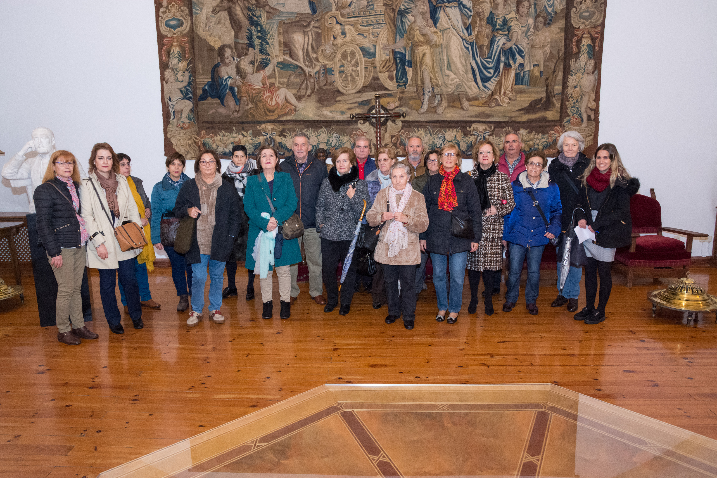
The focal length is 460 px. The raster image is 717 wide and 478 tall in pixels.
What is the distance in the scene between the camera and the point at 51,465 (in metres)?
2.56

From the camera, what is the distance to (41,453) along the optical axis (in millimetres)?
2666

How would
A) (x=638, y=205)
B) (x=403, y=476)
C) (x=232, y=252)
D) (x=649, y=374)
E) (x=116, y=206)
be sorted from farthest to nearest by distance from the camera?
(x=638, y=205) → (x=232, y=252) → (x=116, y=206) → (x=649, y=374) → (x=403, y=476)

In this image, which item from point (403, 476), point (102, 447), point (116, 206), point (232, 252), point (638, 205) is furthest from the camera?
point (638, 205)

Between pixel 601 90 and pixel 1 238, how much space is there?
884 centimetres

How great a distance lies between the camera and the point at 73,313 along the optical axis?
4.26 m

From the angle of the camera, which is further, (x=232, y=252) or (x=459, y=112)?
(x=459, y=112)

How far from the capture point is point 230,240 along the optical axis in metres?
4.48

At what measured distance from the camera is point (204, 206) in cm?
446

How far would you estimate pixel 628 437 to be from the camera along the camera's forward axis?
161 centimetres

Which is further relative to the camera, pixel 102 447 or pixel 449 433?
pixel 102 447

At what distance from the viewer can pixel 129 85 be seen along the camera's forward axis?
6.68 meters

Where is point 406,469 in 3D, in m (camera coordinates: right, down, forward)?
(0.15, 0.73, 1.47)

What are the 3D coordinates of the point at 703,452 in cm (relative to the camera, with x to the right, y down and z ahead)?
(112, 69, 151)

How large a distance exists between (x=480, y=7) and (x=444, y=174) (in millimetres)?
3340

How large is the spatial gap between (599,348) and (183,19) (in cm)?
651

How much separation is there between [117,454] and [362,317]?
8.63ft

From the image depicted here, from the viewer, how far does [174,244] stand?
14.6ft

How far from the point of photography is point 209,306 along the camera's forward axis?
4.75 meters

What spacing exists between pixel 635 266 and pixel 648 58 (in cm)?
308

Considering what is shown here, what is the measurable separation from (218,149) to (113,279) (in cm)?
296

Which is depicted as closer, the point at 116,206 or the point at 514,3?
the point at 116,206

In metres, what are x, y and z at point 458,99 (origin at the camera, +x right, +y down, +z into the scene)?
(1.43, -1.99, 6.62)
